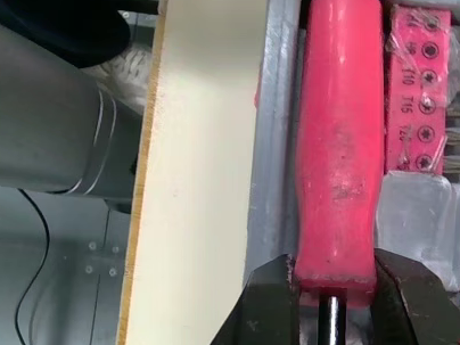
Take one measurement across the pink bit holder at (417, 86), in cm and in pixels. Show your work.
Physical span ≈ 4.5 cm
Endpoints: (411, 170), (423, 8)
Span in pixels = sqrt((423 - 411)^2 + (170 - 8)^2) = 162 px
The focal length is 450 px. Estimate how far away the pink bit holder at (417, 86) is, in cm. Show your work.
Depth = focal length * physical span / span in pixels = 450 * 4.5 / 162 = 12.5 cm
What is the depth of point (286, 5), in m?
0.117
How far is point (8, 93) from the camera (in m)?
0.235
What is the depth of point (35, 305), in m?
0.817
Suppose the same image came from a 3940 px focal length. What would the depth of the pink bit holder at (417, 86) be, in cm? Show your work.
Depth = focal length * physical span / span in pixels = 3940 * 4.5 / 162 = 109.4 cm
